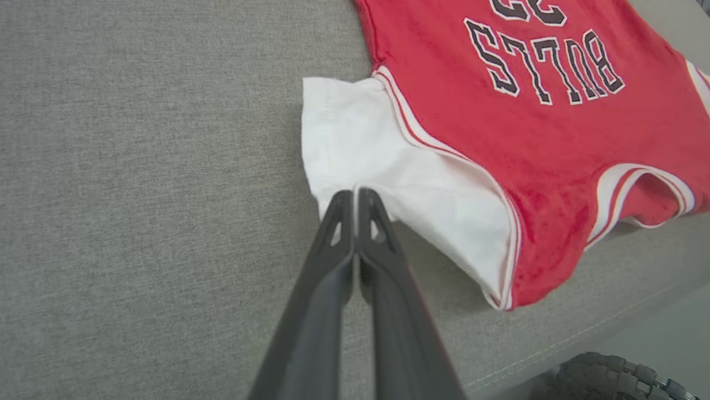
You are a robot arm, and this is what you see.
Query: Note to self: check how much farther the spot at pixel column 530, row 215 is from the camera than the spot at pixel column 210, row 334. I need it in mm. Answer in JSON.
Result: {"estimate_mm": 40}
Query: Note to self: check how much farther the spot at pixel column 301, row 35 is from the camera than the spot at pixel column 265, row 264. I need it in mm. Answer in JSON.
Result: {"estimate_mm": 40}
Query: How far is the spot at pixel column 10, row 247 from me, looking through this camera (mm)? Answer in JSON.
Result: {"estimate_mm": 136}
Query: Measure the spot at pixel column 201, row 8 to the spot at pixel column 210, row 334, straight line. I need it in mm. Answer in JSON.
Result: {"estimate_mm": 181}
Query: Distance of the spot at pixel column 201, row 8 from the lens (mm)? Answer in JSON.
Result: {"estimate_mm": 194}
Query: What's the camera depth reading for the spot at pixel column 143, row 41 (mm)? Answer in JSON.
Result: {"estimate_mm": 177}
